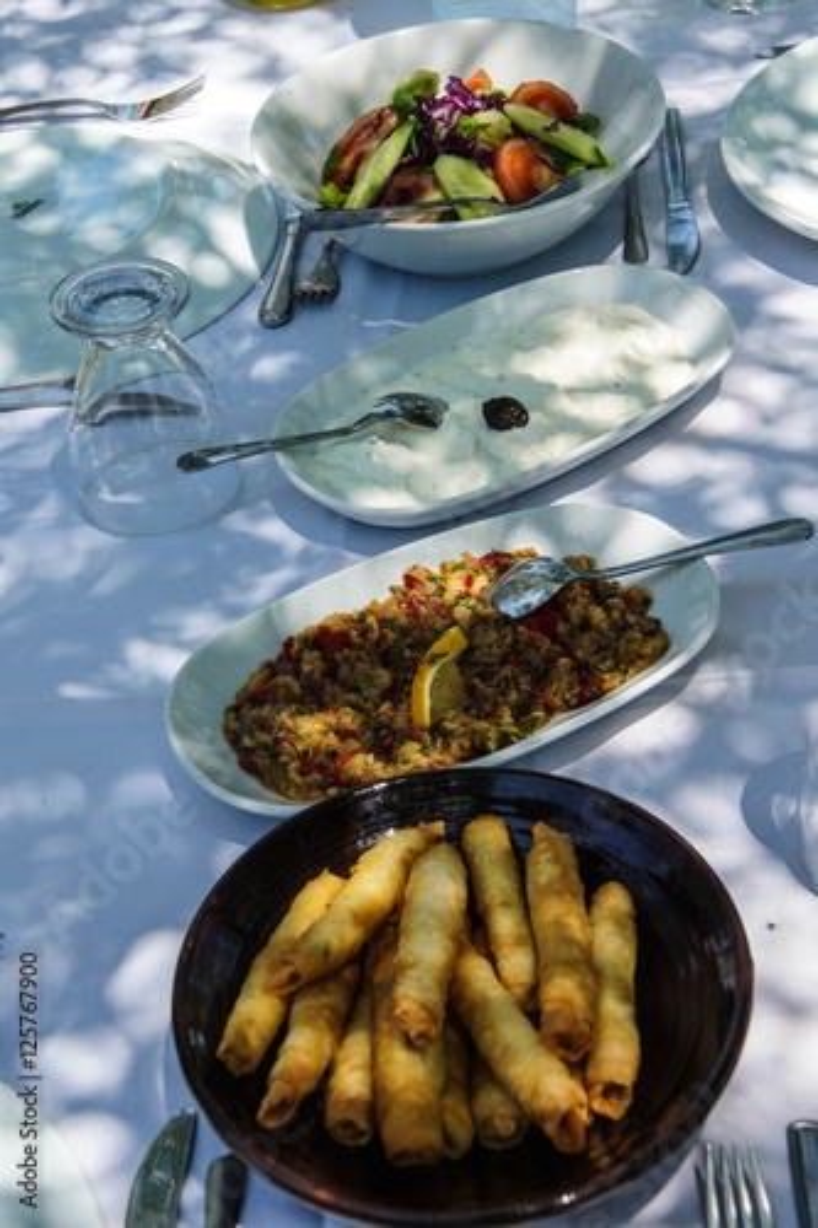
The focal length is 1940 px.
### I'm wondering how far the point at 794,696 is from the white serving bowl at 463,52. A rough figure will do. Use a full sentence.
The white serving bowl at 463,52 and the point at 794,696 are 0.56 m apart.

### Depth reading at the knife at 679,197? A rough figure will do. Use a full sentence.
Measured from the camera, the knife at 679,197 is 1.20 m away.

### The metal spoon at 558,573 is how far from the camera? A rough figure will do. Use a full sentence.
The camera's distance to the metal spoon at 558,573 comes out to 0.94 m.

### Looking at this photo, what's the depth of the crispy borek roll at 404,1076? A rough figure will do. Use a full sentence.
The z-distance from the camera to the crispy borek roll at 404,1076 is 0.74 m.

